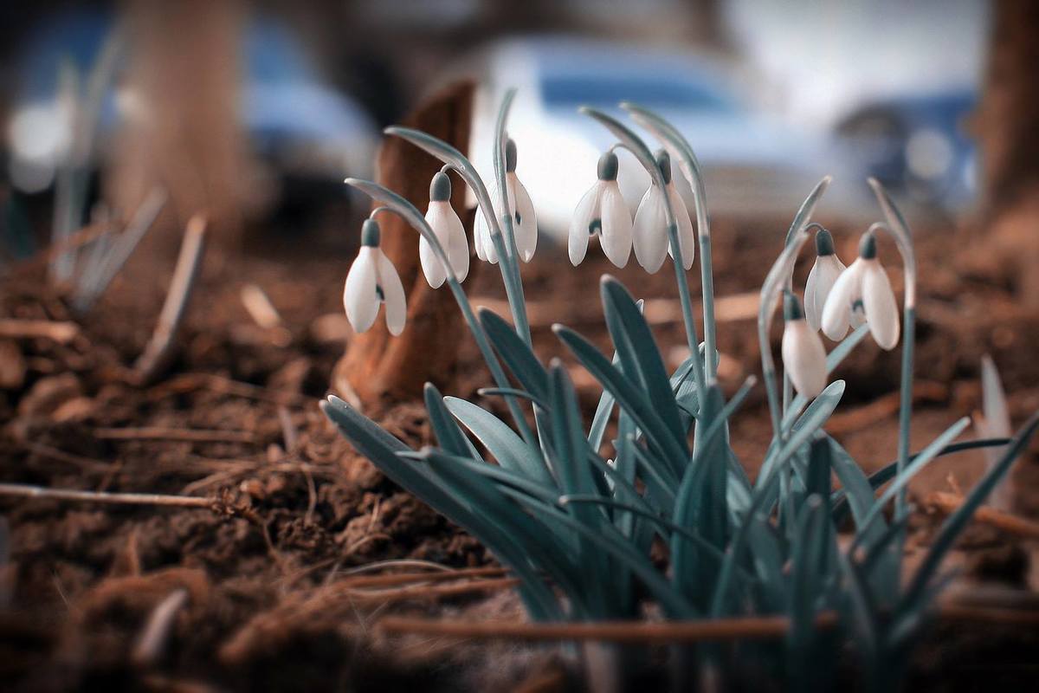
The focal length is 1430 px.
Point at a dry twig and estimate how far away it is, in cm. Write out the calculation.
Position in the image: (173, 301)
Endpoints: (146, 380), (203, 216)
Span in the image = √((203 − 146)² + (380 − 216)²) = 174 px
Physical span ≈ 5.3 cm
Depth = focal length × physical span / span in the image = 1430 × 5.3 / 174 = 43.6 cm
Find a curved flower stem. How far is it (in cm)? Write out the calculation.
Position in the image: (906, 321)
Endpoints: (878, 181), (906, 511)
Span in the image = √((906 − 878)² + (511 − 181)²) = 331 px
Physical span ≈ 5.9 cm
Depth = focal length × physical span / span in the image = 1430 × 5.9 / 331 = 25.5 cm
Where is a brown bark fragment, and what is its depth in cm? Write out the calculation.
Position in the image: (426, 305)
Endpoints: (391, 398), (445, 89)
Span in the image = √((445 − 391)² + (398 − 89)²) = 314 px
Physical span ≈ 8.0 cm
Depth = focal length × physical span / span in the image = 1430 × 8.0 / 314 = 36.4 cm
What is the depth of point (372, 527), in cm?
31.7
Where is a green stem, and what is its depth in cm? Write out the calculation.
Position in the image: (701, 214)
Endpoints: (654, 113), (713, 374)
Span in the image = √((713 − 654)² + (374 − 113)²) = 268 px
Physical span ≈ 5.0 cm
Depth = focal length × physical span / span in the image = 1430 × 5.0 / 268 = 26.7 cm
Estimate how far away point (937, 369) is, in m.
0.498
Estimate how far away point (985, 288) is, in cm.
62.6
